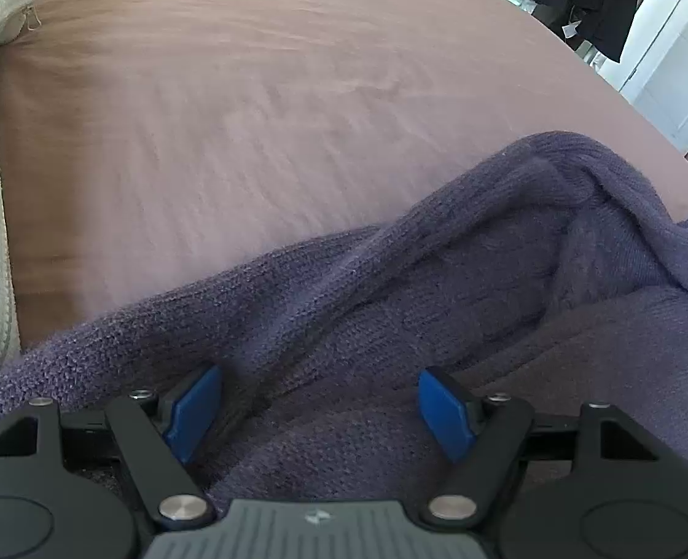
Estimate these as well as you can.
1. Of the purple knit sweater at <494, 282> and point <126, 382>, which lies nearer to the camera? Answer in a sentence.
Between the purple knit sweater at <494, 282> and point <126, 382>, the one closer to the camera is point <126, 382>.
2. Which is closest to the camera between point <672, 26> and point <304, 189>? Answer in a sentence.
From the camera's viewpoint, the closer of point <672, 26> and point <304, 189> is point <304, 189>.
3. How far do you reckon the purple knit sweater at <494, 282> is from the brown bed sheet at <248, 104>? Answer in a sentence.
The purple knit sweater at <494, 282> and the brown bed sheet at <248, 104> sit about 16.8 centimetres from each other.
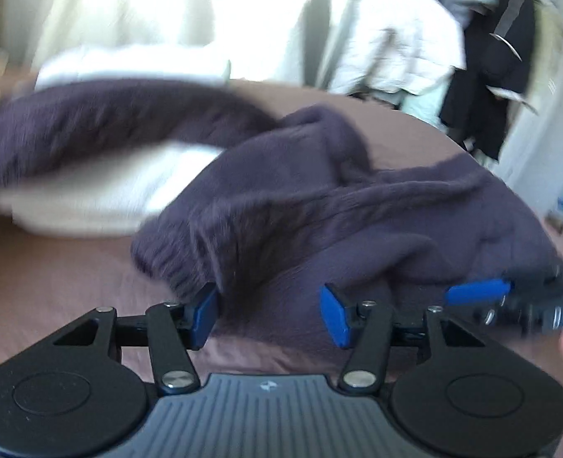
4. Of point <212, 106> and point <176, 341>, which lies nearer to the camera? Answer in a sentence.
Between point <212, 106> and point <176, 341>, the one closer to the camera is point <176, 341>.
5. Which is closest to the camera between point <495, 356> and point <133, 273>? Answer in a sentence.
From the camera's viewpoint, the closer of point <495, 356> and point <133, 273> is point <495, 356>.
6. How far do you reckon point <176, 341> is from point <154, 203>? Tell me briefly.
Point <176, 341> and point <154, 203> sit about 17.3 centimetres from each other.
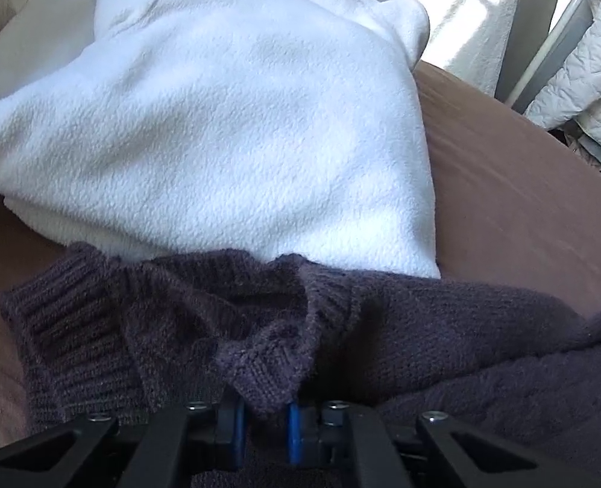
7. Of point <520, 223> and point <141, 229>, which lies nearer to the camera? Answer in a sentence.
Between point <520, 223> and point <141, 229>, the one closer to the camera is point <141, 229>.
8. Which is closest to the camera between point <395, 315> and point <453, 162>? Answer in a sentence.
From the camera's viewpoint, the closer of point <395, 315> and point <453, 162> is point <395, 315>.
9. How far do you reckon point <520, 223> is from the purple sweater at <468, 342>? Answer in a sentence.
Point <520, 223> and the purple sweater at <468, 342> sit about 29.0 centimetres from each other.
